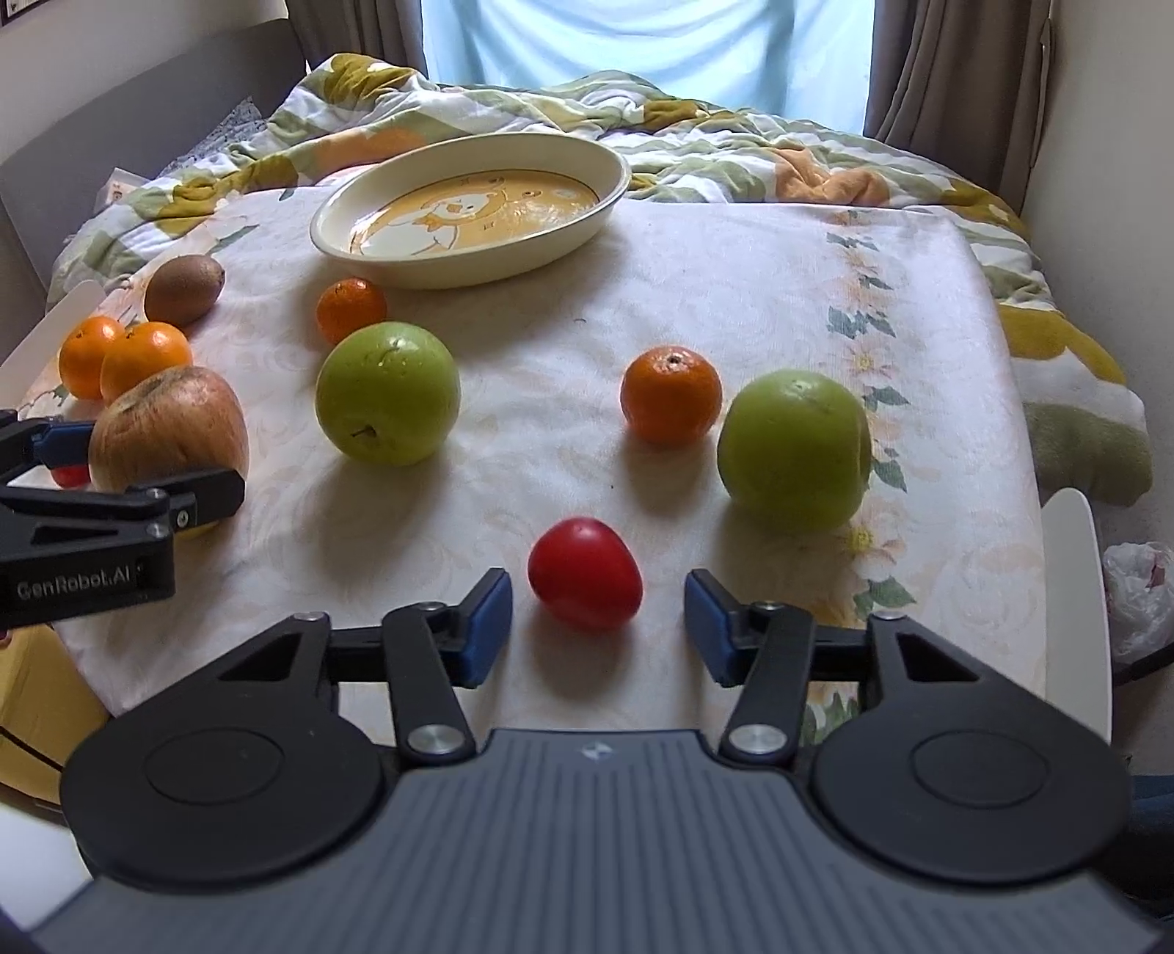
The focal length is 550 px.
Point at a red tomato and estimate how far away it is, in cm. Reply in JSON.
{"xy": [585, 574], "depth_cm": 14.6}
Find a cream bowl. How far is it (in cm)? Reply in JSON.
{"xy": [486, 157], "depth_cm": 36.2}
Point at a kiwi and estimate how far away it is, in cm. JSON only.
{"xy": [185, 286], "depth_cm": 26.5}
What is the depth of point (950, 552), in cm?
15.9
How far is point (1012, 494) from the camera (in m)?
0.165
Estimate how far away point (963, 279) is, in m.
0.260
